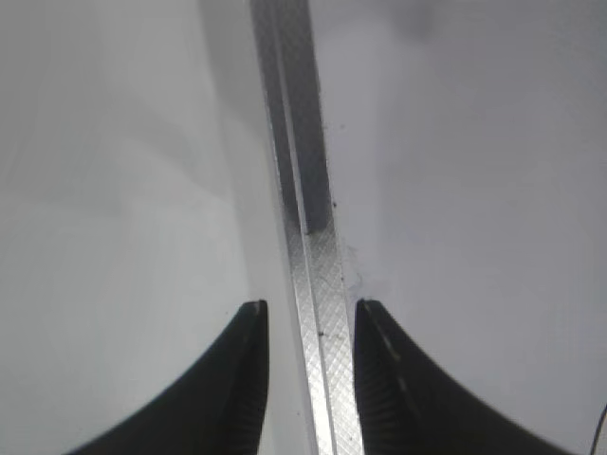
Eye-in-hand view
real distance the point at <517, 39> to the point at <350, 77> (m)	0.049
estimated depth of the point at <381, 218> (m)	0.149
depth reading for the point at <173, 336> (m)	0.157
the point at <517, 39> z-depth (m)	0.136
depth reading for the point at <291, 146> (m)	0.140
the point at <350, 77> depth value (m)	0.139
